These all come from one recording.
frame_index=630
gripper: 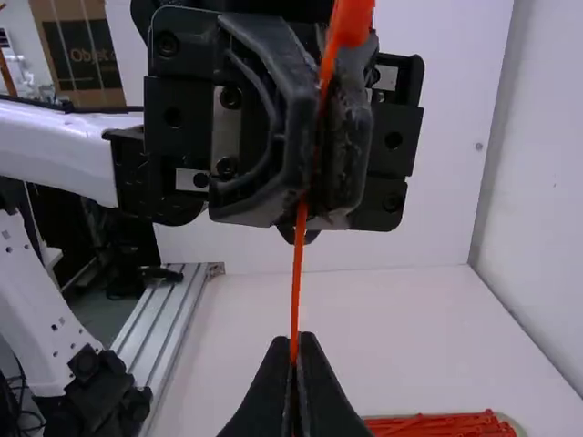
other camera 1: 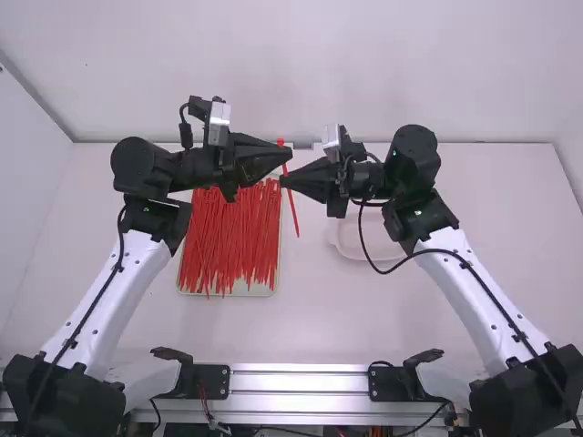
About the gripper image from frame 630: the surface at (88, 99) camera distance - 232 centimetres
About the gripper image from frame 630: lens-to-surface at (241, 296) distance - 82 centimetres
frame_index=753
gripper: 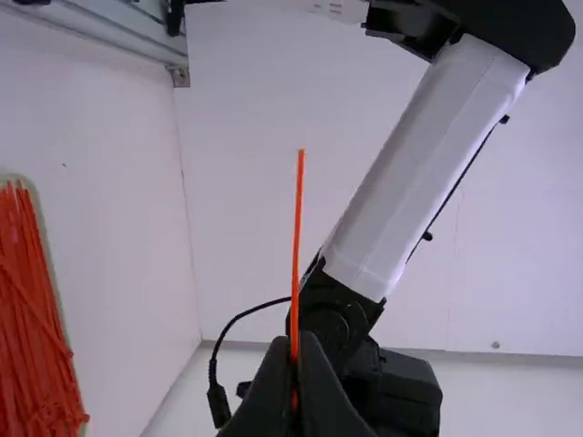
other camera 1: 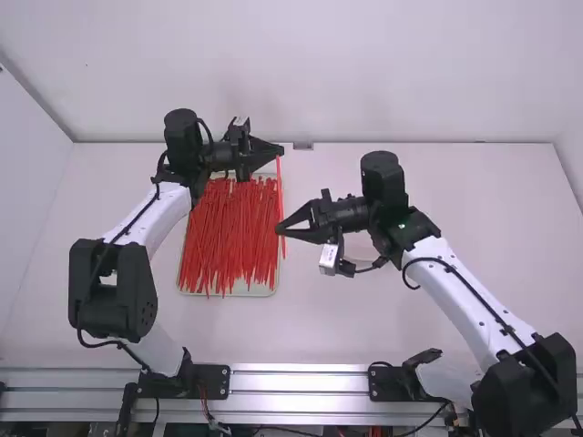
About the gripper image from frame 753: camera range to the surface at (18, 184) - 39 centimetres
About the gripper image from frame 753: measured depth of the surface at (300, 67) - 72 centimetres
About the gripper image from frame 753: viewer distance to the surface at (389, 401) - 27 centimetres
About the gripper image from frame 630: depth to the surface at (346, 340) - 68 centimetres
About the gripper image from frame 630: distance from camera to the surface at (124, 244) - 201 centimetres
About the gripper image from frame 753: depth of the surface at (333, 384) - 7 centimetres
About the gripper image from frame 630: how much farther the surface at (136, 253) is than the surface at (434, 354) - 139 centimetres
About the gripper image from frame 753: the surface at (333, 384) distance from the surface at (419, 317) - 84 centimetres
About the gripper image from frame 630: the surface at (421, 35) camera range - 69 centimetres
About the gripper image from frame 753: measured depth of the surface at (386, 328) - 85 centimetres
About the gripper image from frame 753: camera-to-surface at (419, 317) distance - 83 centimetres
